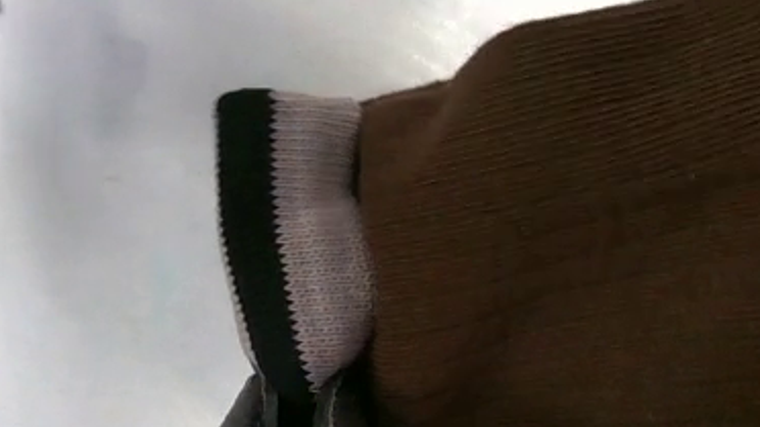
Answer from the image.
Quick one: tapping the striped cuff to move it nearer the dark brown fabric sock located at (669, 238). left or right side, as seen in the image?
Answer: left
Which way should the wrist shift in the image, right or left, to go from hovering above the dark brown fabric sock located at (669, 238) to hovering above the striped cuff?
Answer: left
